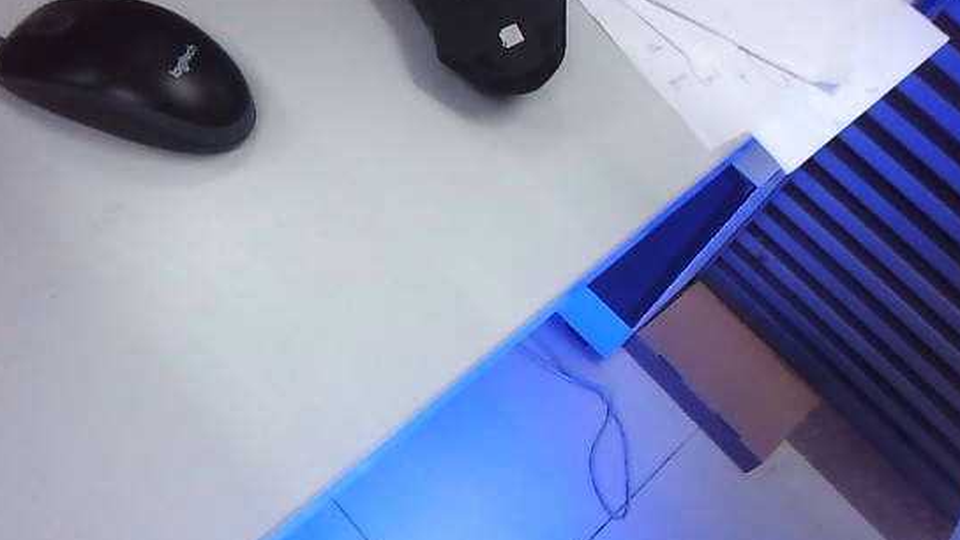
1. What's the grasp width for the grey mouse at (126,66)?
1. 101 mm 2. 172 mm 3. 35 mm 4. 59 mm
4
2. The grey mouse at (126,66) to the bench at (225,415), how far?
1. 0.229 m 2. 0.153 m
2
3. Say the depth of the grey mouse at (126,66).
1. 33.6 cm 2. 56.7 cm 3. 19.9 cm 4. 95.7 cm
1
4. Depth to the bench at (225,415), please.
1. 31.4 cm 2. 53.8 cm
1
